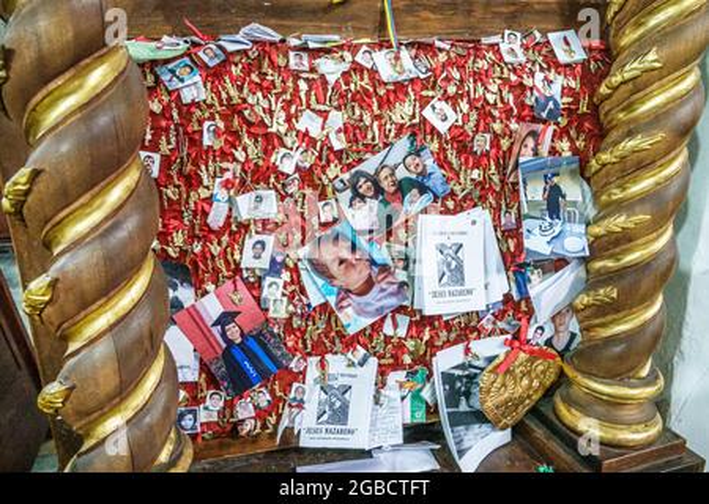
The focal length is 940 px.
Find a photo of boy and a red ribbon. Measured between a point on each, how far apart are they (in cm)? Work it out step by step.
Photo of boy: pixel (353, 277), depth ≈ 131.9 cm
Red ribbon: pixel (523, 348), depth ≈ 139.1 cm
Offset in the image plane ≈ 27.4 cm
Depth offset = 139.1 − 131.9 = 7.2 cm
Straight-line distance = √(offset in the image plane² + depth offset²) = √(27.4² + 7.2²) = 28.3 cm
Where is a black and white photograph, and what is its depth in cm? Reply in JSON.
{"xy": [467, 400], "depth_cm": 139.6}
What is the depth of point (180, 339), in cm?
127.6
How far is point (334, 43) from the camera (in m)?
1.24
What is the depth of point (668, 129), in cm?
119.0
